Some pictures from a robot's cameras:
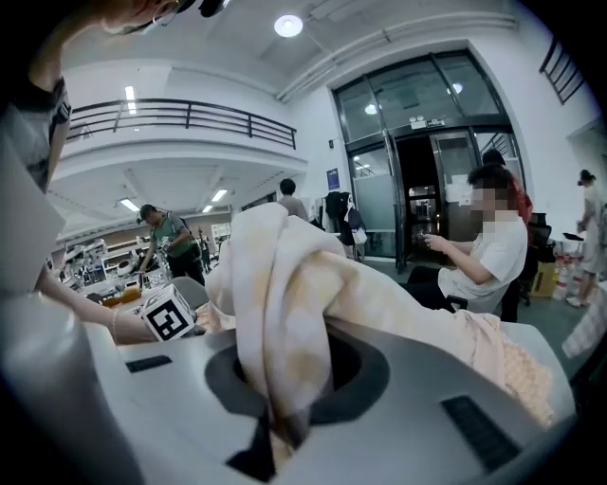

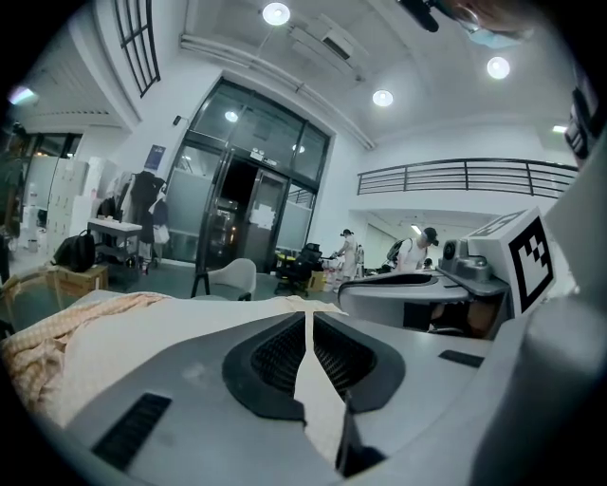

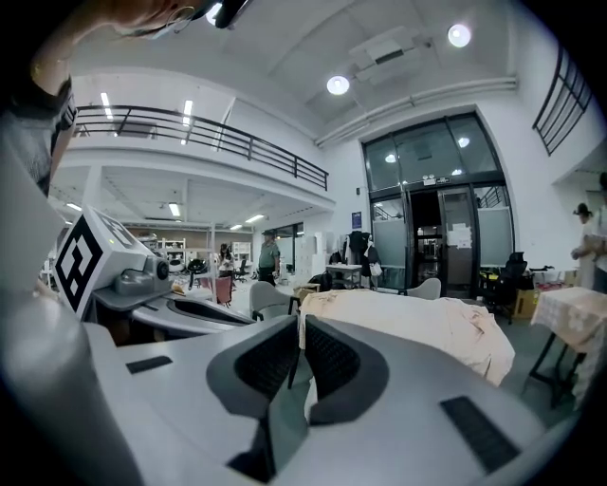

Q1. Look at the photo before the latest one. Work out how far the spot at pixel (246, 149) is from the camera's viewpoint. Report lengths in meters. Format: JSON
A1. {"answer_m": 2.74}

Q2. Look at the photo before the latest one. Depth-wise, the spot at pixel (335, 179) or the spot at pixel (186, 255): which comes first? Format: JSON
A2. {"answer": "spot at pixel (186, 255)"}

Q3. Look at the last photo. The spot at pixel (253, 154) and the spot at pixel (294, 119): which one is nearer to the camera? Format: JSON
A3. {"answer": "spot at pixel (253, 154)"}

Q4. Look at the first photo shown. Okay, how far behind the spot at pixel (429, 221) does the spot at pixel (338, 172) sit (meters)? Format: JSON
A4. {"answer_m": 0.72}

